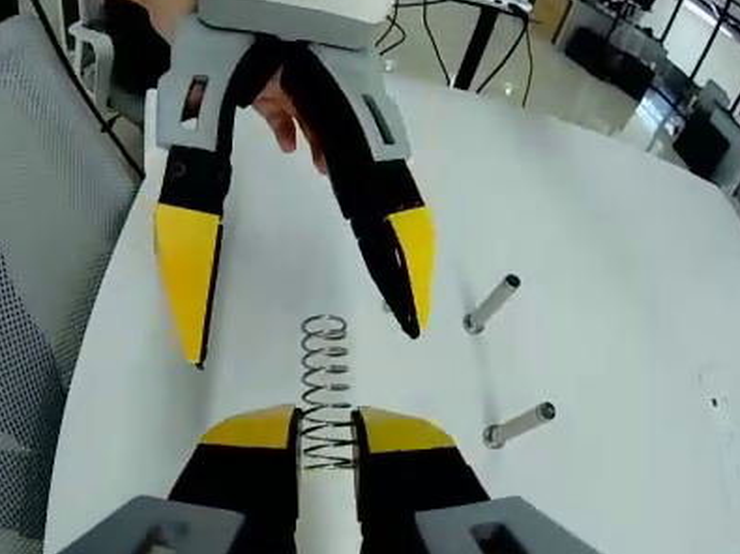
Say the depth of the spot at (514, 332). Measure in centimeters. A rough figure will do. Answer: In camera coordinates, the spot at (514, 332) has a depth of 31 cm.
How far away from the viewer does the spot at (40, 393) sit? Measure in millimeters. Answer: The spot at (40, 393) has a depth from the camera of 176 mm.
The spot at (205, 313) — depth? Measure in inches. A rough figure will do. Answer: Seen from the camera, the spot at (205, 313) lies at a depth of 4 in.
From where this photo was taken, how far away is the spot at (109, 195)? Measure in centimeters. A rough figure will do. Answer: The z-distance from the camera to the spot at (109, 195) is 25 cm.
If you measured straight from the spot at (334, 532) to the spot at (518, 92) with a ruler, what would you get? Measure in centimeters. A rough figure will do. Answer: Between the spot at (334, 532) and the spot at (518, 92), the distance is 293 cm.
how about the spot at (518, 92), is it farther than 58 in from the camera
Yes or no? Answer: Yes
